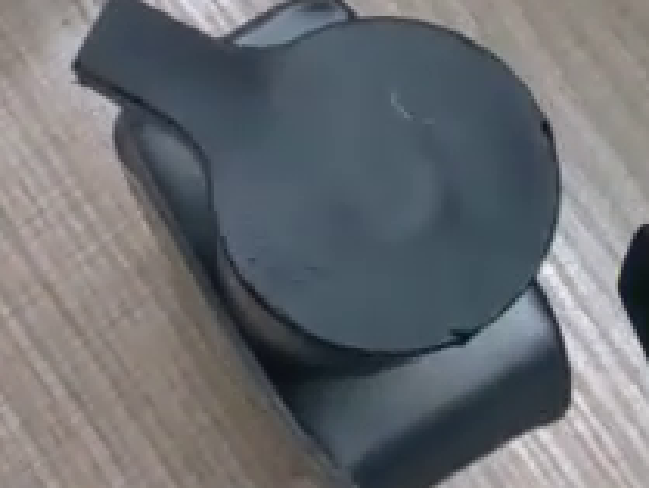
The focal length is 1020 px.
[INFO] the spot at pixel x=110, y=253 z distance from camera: 0.218 metres
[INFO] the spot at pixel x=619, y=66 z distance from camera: 0.236 metres
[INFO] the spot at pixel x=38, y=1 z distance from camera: 0.226 metres
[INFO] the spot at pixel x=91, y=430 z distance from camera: 0.211 metres
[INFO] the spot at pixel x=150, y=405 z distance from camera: 0.213 metres
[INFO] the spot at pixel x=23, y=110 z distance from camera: 0.221 metres
